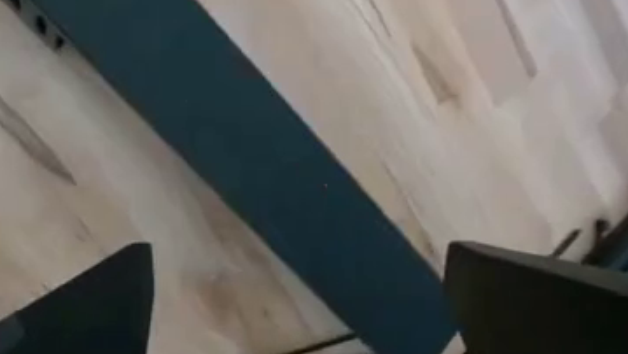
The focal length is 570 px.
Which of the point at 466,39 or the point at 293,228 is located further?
the point at 466,39

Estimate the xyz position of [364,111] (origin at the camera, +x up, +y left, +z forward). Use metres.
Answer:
(0.037, -0.027, 0.326)

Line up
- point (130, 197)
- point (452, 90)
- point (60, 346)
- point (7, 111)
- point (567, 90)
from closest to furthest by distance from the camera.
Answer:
point (60, 346) < point (7, 111) < point (130, 197) < point (452, 90) < point (567, 90)

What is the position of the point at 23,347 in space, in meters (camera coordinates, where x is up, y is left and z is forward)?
(-0.019, 0.033, 0.061)

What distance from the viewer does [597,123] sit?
1.353 ft

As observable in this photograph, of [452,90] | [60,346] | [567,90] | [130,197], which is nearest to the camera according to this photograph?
[60,346]

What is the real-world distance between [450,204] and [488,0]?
0.424 feet

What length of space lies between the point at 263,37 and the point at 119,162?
99 mm

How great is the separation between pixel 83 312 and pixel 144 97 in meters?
0.172

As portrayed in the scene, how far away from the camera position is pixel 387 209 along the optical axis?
33.5 cm

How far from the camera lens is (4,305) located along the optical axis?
9.48 inches

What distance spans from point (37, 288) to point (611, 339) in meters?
0.240

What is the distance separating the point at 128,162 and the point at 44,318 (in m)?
0.206

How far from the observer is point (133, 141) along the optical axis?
26.6 cm

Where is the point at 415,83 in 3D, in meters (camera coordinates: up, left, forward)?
(0.055, -0.058, 0.342)

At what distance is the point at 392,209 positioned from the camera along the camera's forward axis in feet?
1.103

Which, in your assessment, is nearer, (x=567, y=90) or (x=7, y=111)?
(x=7, y=111)

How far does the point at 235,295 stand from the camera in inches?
11.49

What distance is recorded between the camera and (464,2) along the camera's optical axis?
357mm

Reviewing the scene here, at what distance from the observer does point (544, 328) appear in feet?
0.275

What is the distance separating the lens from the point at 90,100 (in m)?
0.256

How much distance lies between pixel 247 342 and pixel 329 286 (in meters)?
0.059

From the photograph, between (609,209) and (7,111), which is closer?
(7,111)
